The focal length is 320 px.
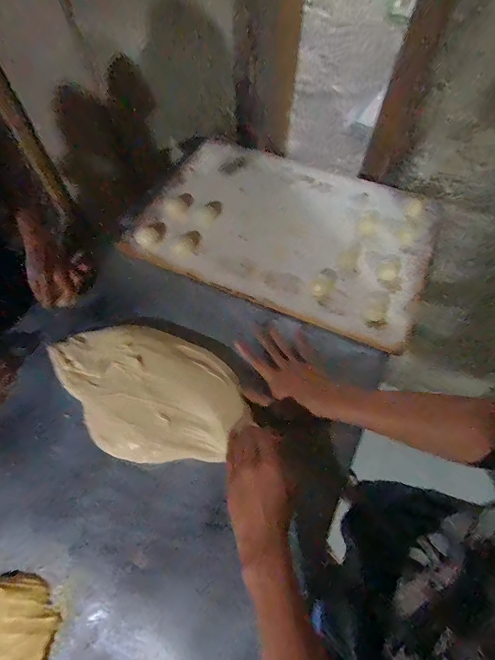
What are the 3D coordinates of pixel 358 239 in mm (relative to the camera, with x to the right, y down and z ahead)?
(246, -201, 713)

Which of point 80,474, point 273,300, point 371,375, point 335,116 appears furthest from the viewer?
point 335,116

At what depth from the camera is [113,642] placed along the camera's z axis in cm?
38.5

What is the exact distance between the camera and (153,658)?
1.240 ft

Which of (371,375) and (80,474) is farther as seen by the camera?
(371,375)

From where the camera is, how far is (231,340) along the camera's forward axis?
577 mm

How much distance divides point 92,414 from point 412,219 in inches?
28.72

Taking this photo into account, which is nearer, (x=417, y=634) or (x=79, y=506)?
(x=417, y=634)

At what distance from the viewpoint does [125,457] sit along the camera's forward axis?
471 millimetres

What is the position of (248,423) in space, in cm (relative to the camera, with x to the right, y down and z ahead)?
(0.2, 13.8, 48.0)

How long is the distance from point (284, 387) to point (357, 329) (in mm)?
192

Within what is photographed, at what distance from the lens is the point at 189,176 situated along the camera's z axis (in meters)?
0.785

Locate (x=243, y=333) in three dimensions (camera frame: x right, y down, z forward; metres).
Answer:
(-0.007, 0.006, 0.580)

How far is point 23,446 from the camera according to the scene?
498 millimetres

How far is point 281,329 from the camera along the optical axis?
58.5 cm

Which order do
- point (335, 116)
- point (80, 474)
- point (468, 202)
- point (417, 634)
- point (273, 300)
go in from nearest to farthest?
point (417, 634)
point (80, 474)
point (273, 300)
point (468, 202)
point (335, 116)

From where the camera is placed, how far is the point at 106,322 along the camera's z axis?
2.111ft

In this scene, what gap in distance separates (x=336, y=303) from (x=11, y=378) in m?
0.590

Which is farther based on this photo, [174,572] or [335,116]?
[335,116]

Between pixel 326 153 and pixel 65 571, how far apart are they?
102.2cm

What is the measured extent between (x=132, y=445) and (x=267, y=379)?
0.224 meters

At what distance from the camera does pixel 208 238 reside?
26.99 inches
